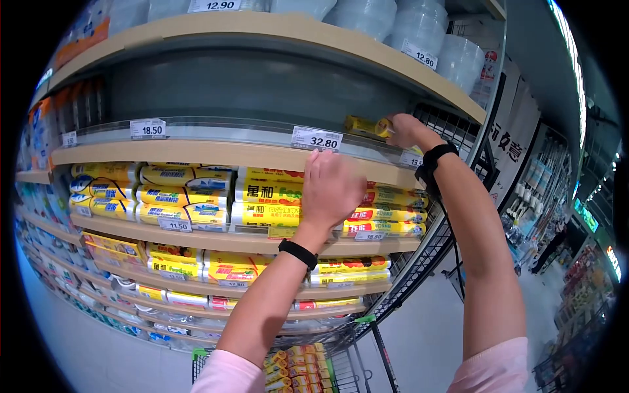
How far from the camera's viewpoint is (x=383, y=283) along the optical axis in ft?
2.35

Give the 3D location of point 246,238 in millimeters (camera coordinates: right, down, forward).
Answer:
(-184, 77, 457)

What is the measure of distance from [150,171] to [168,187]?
2.93 inches

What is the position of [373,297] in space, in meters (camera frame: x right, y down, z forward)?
(0.240, 0.433, 0.868)

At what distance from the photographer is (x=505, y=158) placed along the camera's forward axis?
48.20 inches

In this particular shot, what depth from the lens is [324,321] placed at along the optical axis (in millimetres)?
928

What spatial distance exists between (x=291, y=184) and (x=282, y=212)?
0.07 m

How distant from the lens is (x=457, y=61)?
33.7cm

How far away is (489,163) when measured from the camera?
0.47 metres

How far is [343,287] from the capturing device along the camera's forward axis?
0.64 m

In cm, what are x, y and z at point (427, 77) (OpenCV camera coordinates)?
(25.0, -30.8, 36.5)

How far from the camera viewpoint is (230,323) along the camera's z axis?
23.7 cm

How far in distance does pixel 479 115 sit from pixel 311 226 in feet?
1.69

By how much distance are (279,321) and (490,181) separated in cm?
71.9

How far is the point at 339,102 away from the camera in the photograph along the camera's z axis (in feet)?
2.08

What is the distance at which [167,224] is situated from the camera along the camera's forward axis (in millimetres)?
380
